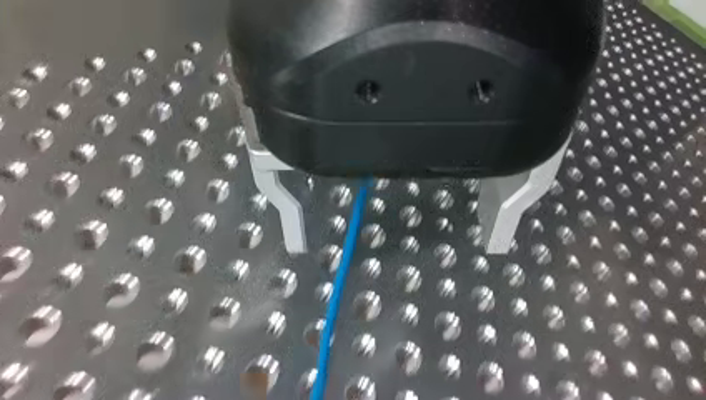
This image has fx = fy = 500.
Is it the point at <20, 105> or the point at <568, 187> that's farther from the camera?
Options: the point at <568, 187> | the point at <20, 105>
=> the point at <568, 187>
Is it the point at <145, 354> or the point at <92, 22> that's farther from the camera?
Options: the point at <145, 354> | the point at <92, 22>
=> the point at <92, 22>
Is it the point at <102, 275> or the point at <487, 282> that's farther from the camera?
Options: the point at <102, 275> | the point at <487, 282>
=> the point at <487, 282>
